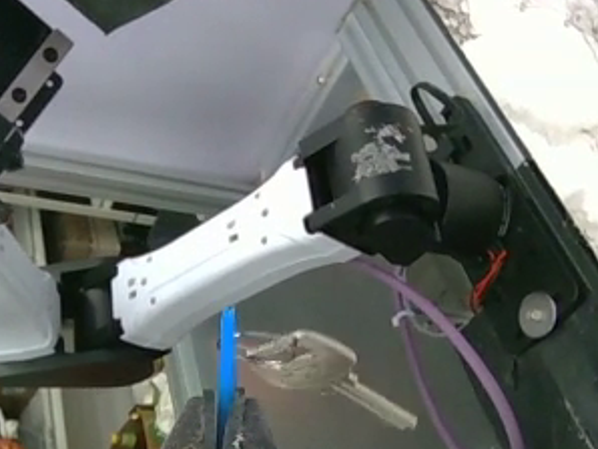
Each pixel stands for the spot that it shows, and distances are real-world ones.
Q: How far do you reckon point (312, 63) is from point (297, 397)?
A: 13.1 in.
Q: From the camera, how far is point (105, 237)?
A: 105.9 in.
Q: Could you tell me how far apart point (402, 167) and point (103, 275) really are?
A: 10.3 in.
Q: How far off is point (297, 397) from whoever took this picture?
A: 29.6 in.
